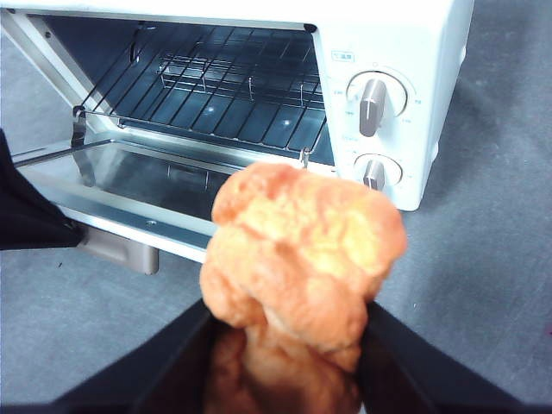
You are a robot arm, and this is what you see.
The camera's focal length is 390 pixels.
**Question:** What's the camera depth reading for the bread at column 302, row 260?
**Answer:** 0.095m

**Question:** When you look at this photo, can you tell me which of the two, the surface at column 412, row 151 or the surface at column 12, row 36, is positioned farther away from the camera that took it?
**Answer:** the surface at column 12, row 36

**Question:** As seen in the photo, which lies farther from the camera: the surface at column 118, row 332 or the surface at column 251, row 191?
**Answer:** the surface at column 118, row 332

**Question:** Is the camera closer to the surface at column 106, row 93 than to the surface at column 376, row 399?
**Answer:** no

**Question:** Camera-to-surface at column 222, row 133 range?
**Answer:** 0.434m

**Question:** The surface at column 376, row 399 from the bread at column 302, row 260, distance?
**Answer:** 0.038m

